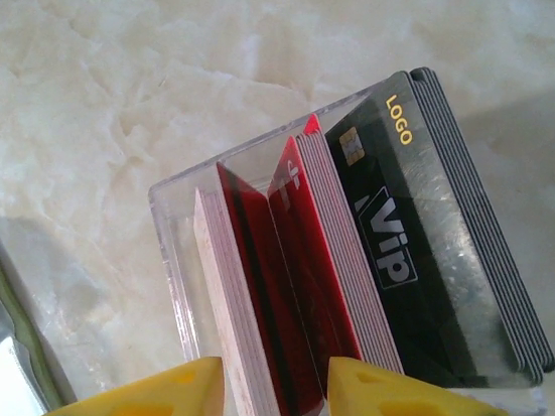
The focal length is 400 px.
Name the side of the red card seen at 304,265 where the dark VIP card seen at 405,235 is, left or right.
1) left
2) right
2)

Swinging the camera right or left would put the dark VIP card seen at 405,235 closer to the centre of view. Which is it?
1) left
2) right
2)

